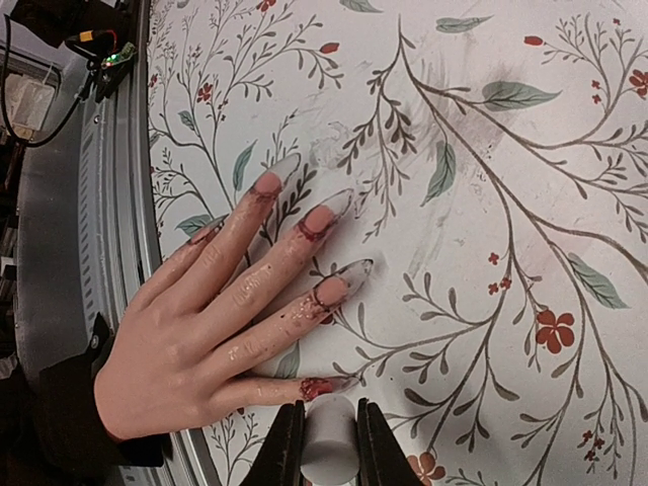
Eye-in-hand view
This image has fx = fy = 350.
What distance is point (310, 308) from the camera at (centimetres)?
13 cm
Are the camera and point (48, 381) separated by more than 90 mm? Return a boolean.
true
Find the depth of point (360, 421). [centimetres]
8 cm
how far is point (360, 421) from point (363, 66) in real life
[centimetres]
15 cm
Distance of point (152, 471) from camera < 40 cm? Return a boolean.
true
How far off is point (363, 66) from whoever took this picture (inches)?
6 in
